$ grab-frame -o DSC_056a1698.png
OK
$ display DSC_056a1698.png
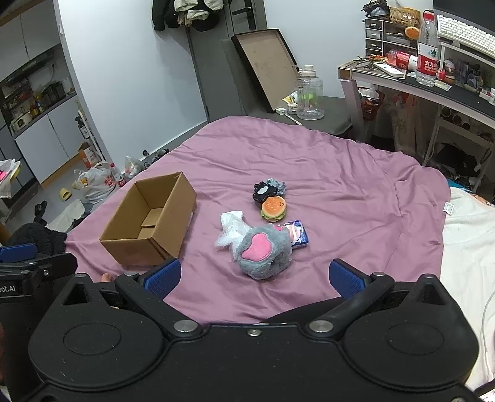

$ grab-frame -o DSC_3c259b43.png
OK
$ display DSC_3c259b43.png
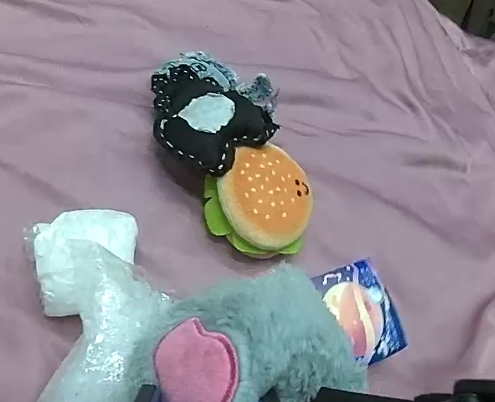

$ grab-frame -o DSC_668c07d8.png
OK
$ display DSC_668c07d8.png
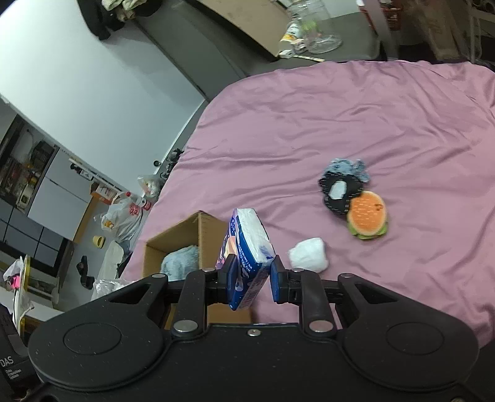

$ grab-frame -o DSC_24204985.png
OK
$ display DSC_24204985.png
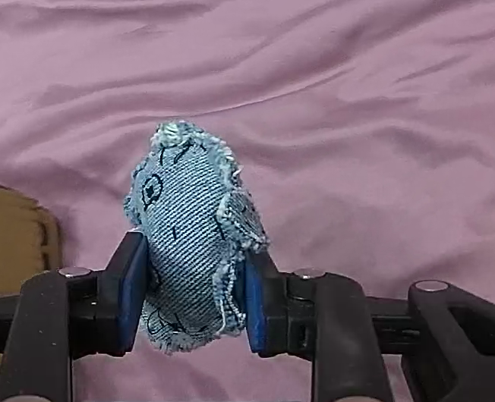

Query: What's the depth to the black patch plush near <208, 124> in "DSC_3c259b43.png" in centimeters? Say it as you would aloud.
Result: Twenty-three centimetres.
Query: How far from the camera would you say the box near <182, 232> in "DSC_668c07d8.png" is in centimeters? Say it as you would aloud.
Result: Thirty-five centimetres.
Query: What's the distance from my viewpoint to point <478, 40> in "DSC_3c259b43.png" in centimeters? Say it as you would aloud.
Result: Forty-eight centimetres.
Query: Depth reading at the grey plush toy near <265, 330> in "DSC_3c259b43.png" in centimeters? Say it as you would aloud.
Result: Fourteen centimetres.
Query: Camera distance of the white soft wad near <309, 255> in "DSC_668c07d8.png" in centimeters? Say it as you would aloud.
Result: Twenty-seven centimetres.
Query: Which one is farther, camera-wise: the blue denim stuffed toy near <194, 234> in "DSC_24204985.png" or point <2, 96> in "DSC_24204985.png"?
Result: Point <2, 96> in "DSC_24204985.png".
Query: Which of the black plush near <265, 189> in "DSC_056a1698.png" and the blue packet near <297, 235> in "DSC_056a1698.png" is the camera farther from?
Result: The black plush.
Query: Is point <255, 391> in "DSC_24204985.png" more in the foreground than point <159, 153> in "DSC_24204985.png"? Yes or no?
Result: No.
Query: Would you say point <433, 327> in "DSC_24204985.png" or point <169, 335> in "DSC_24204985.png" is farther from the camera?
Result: Point <169, 335> in "DSC_24204985.png".
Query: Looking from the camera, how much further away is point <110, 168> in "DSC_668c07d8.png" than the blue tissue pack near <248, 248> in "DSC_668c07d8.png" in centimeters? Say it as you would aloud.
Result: One hundred eleven centimetres.
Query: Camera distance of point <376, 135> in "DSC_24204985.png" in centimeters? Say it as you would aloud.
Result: Twenty-six centimetres.
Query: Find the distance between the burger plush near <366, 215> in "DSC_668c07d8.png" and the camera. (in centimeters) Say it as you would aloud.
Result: Twenty-five centimetres.
